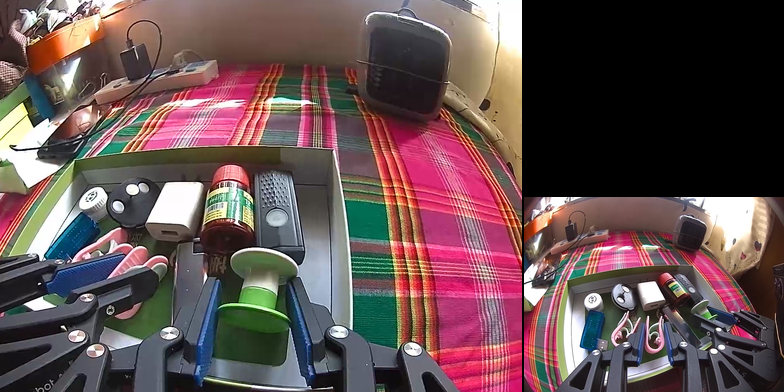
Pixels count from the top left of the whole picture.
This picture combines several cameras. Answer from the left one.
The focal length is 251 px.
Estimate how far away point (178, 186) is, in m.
0.171
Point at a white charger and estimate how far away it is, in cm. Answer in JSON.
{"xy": [175, 212], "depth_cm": 15.5}
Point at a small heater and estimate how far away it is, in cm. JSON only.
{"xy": [405, 67], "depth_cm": 20.5}
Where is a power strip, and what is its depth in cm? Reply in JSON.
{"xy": [161, 81], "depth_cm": 36.1}
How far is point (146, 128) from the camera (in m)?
0.281
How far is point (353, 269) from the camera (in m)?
0.142
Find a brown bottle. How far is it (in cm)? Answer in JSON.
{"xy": [228, 210], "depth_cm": 13.8}
